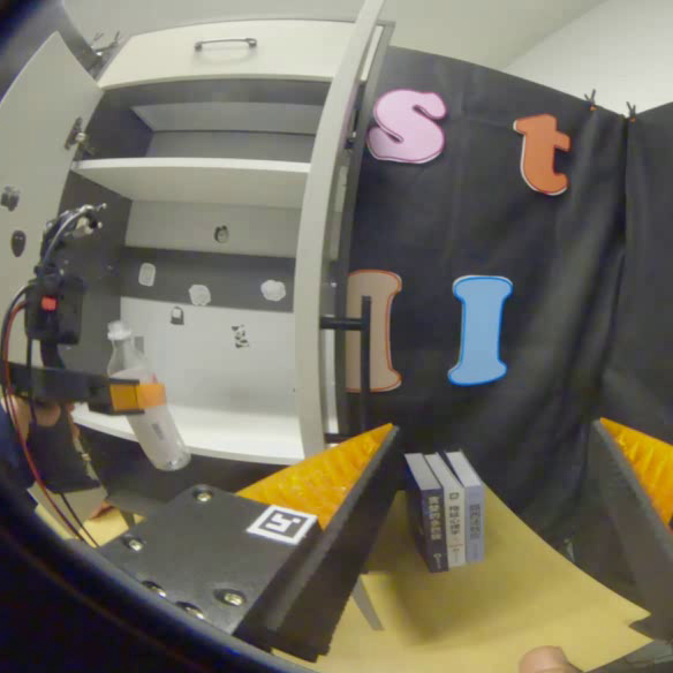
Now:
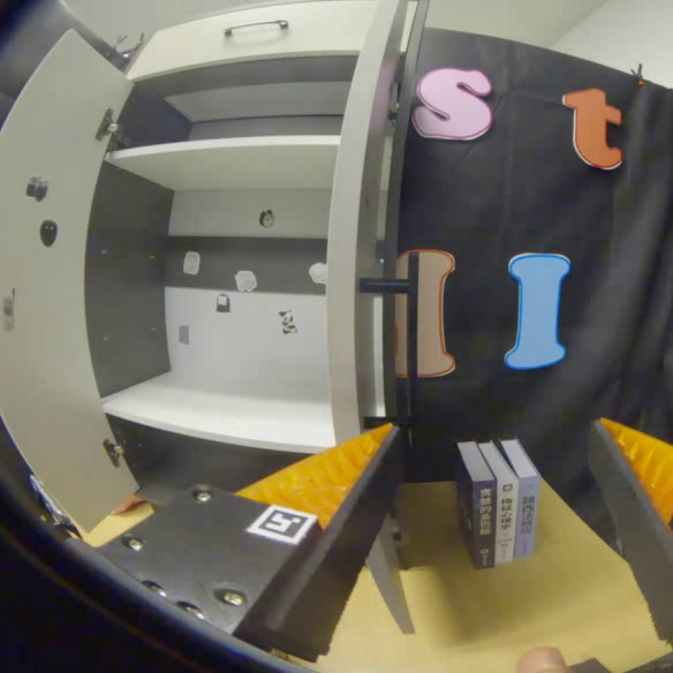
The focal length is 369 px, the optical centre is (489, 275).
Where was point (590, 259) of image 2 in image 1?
[532, 282]
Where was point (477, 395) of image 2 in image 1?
[421, 410]
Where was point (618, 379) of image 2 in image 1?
[557, 396]
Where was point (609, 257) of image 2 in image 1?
[549, 280]
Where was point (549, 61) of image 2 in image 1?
[504, 85]
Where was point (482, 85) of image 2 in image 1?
[437, 108]
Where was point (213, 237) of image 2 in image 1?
[169, 250]
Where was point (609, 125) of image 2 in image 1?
[557, 151]
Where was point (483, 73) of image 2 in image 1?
[439, 95]
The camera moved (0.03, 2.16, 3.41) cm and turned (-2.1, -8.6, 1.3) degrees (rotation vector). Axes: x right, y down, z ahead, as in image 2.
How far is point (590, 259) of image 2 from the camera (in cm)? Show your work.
Match in image 1: (532, 282)
Lens distortion: small
With the camera's turn undone = (532, 282) rotated by (2.1, 8.6, -1.3) degrees = (590, 267)
Parallax in y = 267 - 259 = 8 px, too small to triangulate
Depth by eye ≈ 82.4 cm
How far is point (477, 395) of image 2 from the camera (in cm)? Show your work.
Match in image 1: (421, 410)
Lens distortion: too large to triangulate
Depth by eye ≈ 77.6 cm
